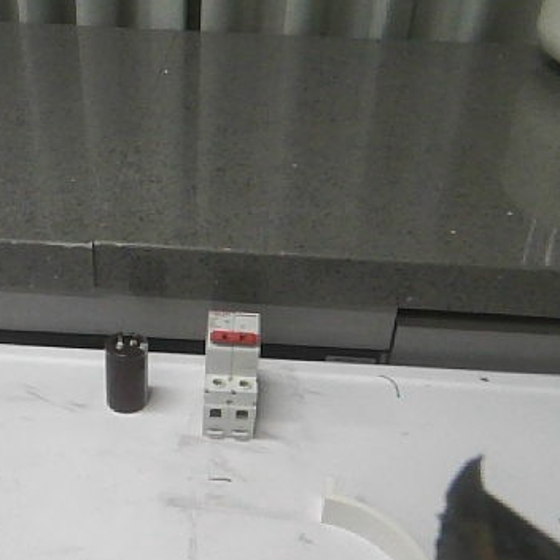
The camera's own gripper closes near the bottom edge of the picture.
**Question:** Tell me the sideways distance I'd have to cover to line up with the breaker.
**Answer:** right by 1 inch

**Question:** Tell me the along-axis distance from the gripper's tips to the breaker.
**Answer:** ~15 inches

